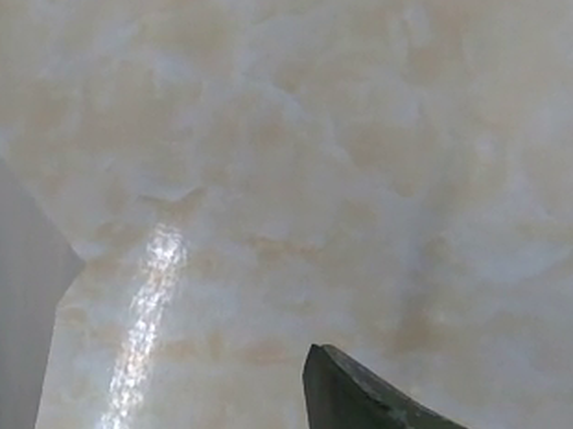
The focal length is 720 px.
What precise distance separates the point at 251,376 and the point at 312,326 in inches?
1.17

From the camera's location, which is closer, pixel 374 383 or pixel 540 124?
pixel 374 383

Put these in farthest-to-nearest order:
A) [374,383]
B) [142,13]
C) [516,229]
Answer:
[142,13], [516,229], [374,383]

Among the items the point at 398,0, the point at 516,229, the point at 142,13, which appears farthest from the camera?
the point at 142,13

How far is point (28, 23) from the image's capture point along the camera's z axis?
1.031ft

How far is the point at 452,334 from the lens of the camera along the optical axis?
24.9 cm

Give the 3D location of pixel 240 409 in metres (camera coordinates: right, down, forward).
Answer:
(-0.017, 0.073, 0.266)

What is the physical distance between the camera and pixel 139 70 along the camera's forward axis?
29.5cm

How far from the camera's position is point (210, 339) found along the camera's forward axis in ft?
0.893

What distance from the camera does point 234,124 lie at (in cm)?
28.0

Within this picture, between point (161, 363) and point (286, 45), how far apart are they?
0.429 feet

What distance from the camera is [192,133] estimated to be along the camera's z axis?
285mm

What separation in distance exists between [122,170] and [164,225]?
31mm

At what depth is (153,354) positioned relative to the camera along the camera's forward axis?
27.8cm

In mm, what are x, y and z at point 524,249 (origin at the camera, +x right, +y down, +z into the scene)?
(75, 12, 246)

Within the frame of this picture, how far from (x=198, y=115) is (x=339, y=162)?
6.0 cm

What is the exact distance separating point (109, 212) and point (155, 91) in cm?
5.3

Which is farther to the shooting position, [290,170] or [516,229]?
[290,170]

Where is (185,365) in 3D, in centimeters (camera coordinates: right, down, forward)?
(-3.9, 5.8, 27.4)

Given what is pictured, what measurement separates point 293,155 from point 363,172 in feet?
0.087

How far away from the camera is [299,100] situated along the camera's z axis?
0.274 meters

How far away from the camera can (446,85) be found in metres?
0.260

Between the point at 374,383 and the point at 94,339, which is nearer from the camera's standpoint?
the point at 374,383
